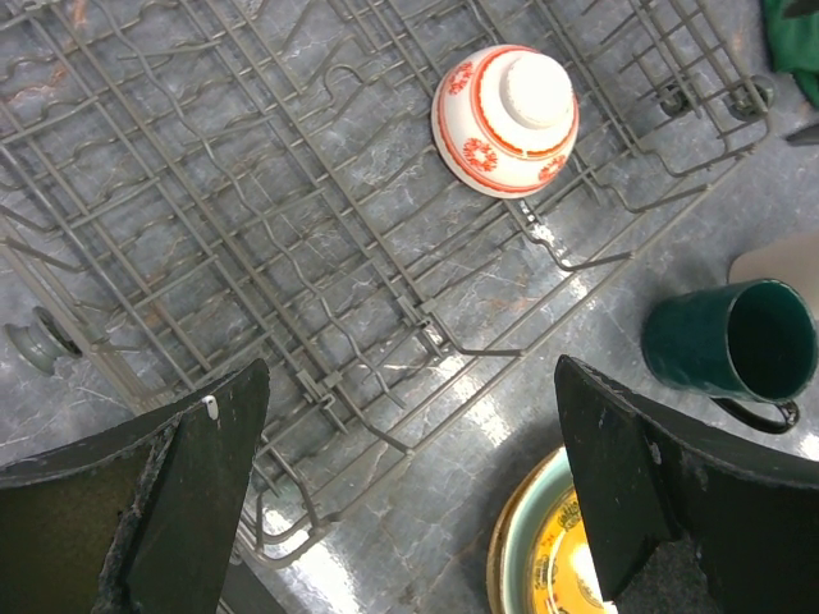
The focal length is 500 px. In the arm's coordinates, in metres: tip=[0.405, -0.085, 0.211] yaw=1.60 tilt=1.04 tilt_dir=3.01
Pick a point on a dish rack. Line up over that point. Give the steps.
Dish rack: pixel (228, 191)
Spot straight below the gripper: (340, 375)
Error right in the image ≈ -0.075 m
Error up in the image ≈ 0.121 m
Image right, in the arm's axes = (cos(yaw), sin(yaw)) = (cos(1.60), sin(1.60)) = (-0.029, 1.000)
Image up, in the arm's axes = (-sin(yaw), cos(yaw)) = (-1.000, -0.029)
Move = error right × image right + error up × image up = -0.075 × (-0.029, 1.000) + 0.121 × (-1.000, -0.029) = (-0.119, -0.079) m
Target = tip + move = (0.405, -0.085) + (-0.119, -0.079) = (0.286, -0.164) m
Distance to move = √((-0.119)² + (-0.079)²) = 0.143 m
Already lined up (within 0.02 m)? 0.143 ≥ 0.02, so no
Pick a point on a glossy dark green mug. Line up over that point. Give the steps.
Glossy dark green mug: pixel (749, 326)
Spot straight below the gripper: (340, 375)
Error right in the image ≈ 0.325 m
Error up in the image ≈ 0.036 m
Image right, in the arm's axes = (cos(yaw), sin(yaw)) = (cos(1.60), sin(1.60)) = (-0.029, 1.000)
Image up, in the arm's axes = (-sin(yaw), cos(yaw)) = (-1.000, -0.029)
Move = error right × image right + error up × image up = 0.325 × (-0.029, 1.000) + 0.036 × (-1.000, -0.029) = (-0.045, 0.324) m
Target = tip + move = (0.405, -0.085) + (-0.045, 0.324) = (0.360, 0.239) m
Distance to move = √((-0.045)² + 0.324²) = 0.327 m
Already lined up (within 0.02 m)? 0.327 ≥ 0.02, so no
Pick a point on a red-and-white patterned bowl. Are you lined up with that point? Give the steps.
Red-and-white patterned bowl: pixel (504, 108)
Spot straight below the gripper: (340, 375)
Error right in the image ≈ 0.100 m
Error up in the image ≈ 0.174 m
Image right, in the arm's axes = (cos(yaw), sin(yaw)) = (cos(1.60), sin(1.60)) = (-0.029, 1.000)
Image up, in the arm's axes = (-sin(yaw), cos(yaw)) = (-1.000, -0.029)
Move = error right × image right + error up × image up = 0.100 × (-0.029, 1.000) + 0.174 × (-1.000, -0.029) = (-0.177, 0.095) m
Target = tip + move = (0.405, -0.085) + (-0.177, 0.095) = (0.228, 0.010) m
Distance to move = √((-0.177)² + 0.095²) = 0.201 m
Lined up (within 0.02 m)? 0.201 ≥ 0.02, so no
